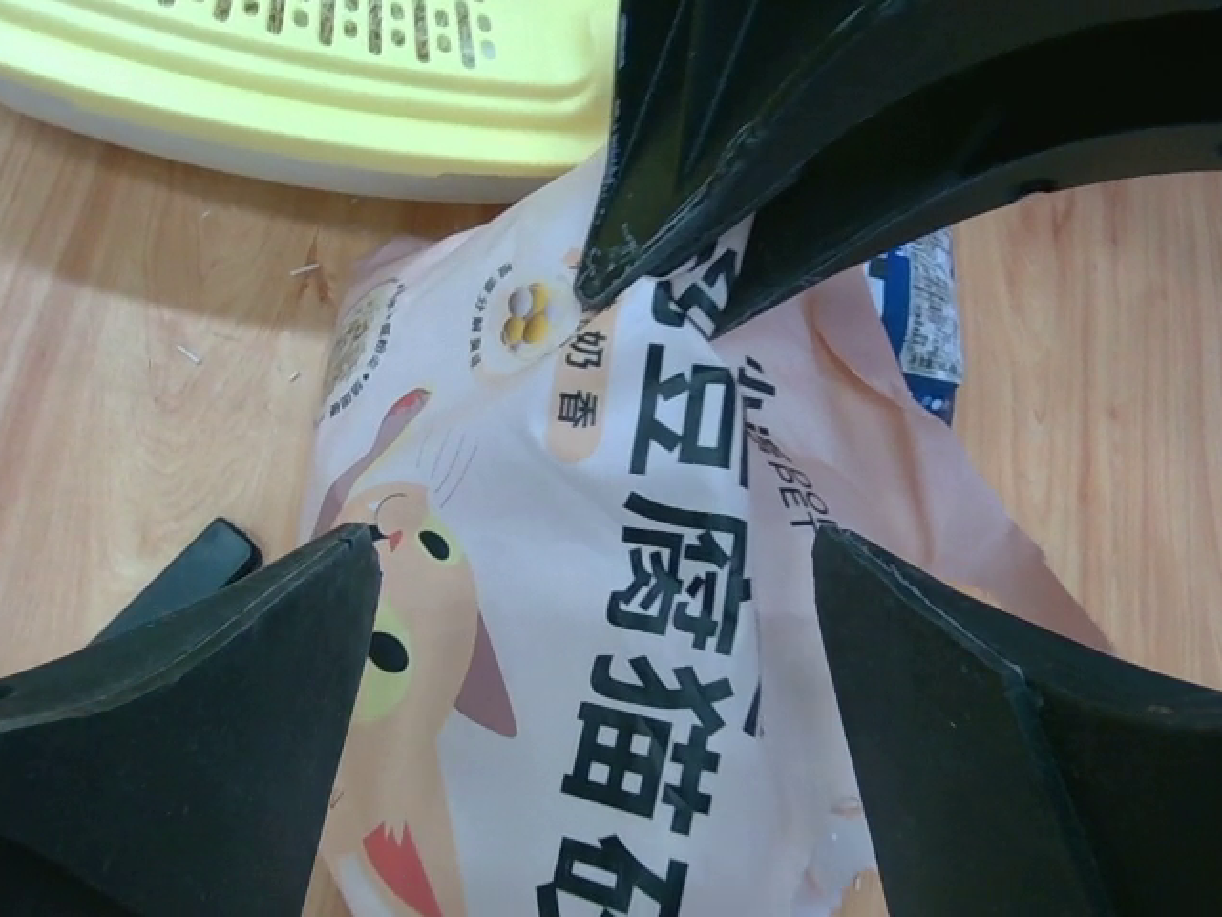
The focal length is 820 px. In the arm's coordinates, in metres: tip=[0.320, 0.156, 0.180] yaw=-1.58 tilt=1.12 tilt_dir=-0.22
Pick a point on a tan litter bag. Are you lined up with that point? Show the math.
Tan litter bag: pixel (596, 467)
Where the gripper would land if lowered vertically: (542, 558)
Error right in the picture ≈ 0.008 m
Error up in the picture ≈ 0.017 m
Picture right, in the arm's axes = (cos(yaw), sin(yaw)) = (cos(-1.58), sin(-1.58)) = (-0.009, -1.000)
Picture up, in the arm's axes = (-sin(yaw), cos(yaw)) = (1.000, -0.009)
Move = error right · picture right + error up · picture up = 0.008 · (-0.009, -1.000) + 0.017 · (1.000, -0.009) = (0.017, -0.008) m
New position = tip + move = (0.320, 0.156) + (0.017, -0.008) = (0.337, 0.148) m
Length of the move = √(0.017² + (-0.008)²) = 0.019 m
Lined up (within 0.02 m)? 0.019 < 0.02, so yes
